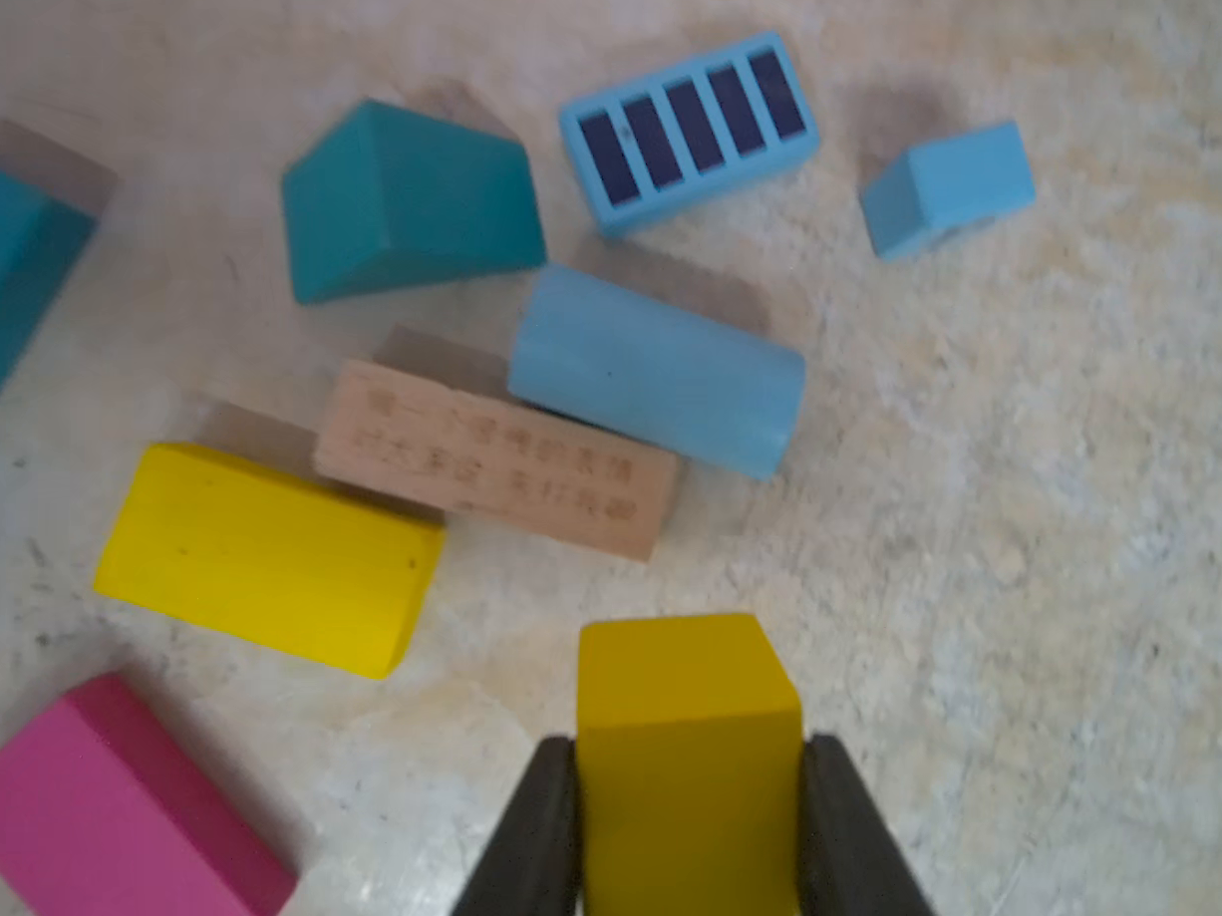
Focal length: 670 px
> Tell me how far into the scene the bare-wood plank sits, measured from the camera. No need to be exact.
146 mm
> How much length does the yellow brick have? No need to be exact.
62 mm
> The held yellow block or the yellow brick, which one's closer?
the held yellow block
